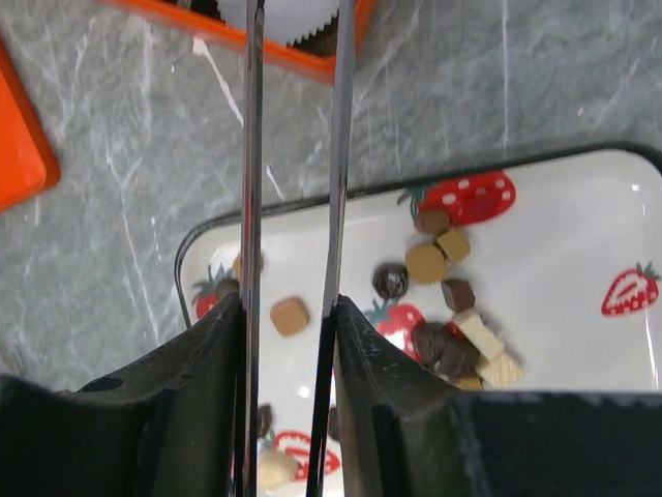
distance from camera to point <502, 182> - 31.3 cm
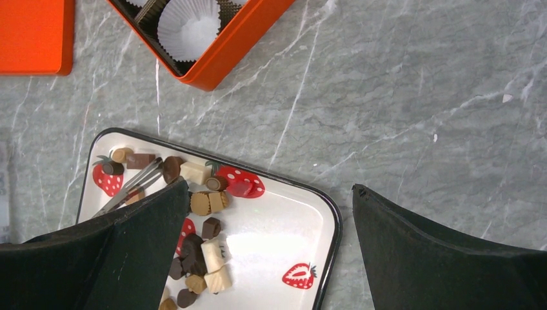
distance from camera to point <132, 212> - 9.8 cm
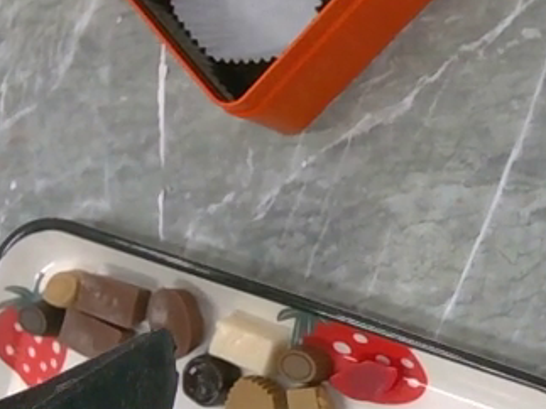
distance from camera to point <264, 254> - 38.8 cm
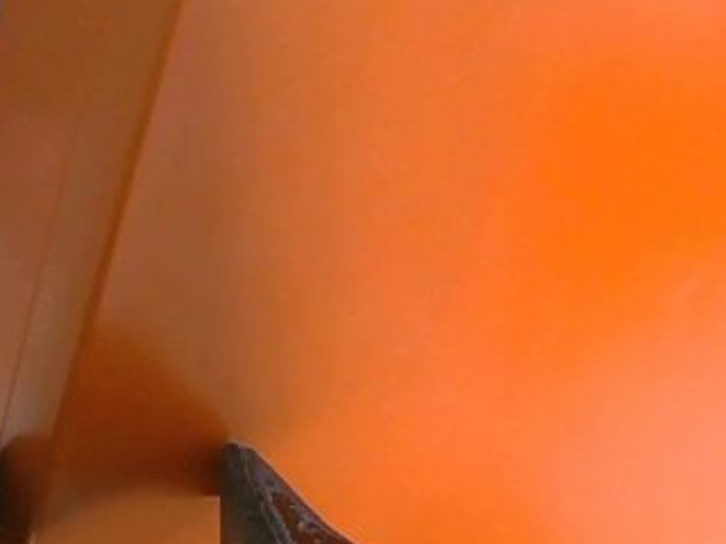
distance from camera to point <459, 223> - 15.5 cm
